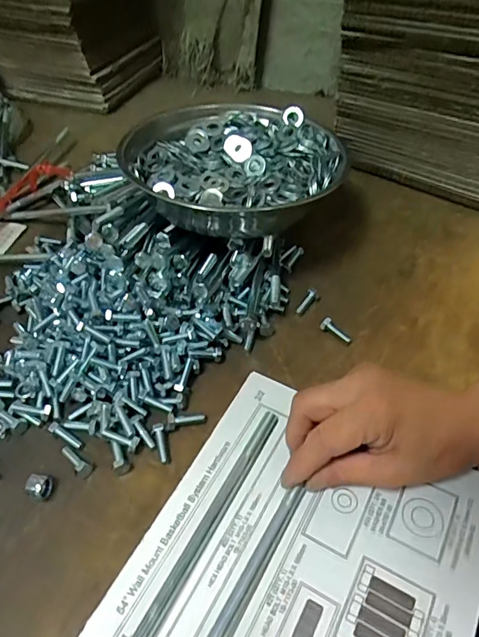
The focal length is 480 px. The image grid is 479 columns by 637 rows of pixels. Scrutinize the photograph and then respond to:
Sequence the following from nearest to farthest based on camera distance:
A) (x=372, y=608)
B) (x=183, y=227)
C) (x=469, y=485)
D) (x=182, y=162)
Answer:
(x=372, y=608) < (x=469, y=485) < (x=183, y=227) < (x=182, y=162)

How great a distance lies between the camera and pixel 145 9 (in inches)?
31.56

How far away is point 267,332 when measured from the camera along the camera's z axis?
0.45 meters

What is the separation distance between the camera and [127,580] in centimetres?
29.0

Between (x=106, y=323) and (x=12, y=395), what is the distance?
102 mm

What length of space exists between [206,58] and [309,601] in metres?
0.77

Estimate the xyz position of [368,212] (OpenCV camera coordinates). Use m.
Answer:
(0.151, -0.125, 0.558)

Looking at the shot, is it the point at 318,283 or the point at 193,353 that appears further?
the point at 318,283

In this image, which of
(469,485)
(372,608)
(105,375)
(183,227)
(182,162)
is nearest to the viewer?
(372,608)

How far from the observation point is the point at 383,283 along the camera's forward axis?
48.2 cm

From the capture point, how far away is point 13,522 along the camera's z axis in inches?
13.65

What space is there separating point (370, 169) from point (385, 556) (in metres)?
0.46

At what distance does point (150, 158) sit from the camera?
0.49 meters

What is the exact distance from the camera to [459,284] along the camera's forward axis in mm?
480

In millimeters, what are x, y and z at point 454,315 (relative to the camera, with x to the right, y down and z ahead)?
(203, -3, 450)

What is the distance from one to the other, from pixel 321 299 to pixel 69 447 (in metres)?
0.26

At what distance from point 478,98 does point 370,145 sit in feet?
0.42

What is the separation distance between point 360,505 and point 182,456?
5.52 inches

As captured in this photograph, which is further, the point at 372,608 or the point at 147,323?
the point at 147,323

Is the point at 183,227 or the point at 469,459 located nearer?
the point at 469,459

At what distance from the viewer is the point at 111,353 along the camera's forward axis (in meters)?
0.41

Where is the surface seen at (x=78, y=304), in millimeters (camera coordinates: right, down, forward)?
(-145, -12, 429)

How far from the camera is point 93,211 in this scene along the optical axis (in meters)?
0.54
